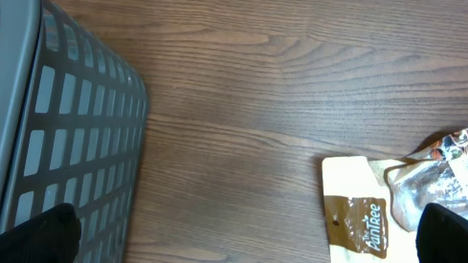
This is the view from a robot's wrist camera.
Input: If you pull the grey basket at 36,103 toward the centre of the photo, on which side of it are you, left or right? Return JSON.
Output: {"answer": "right"}
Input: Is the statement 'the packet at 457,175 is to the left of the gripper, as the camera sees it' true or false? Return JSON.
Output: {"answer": "false"}
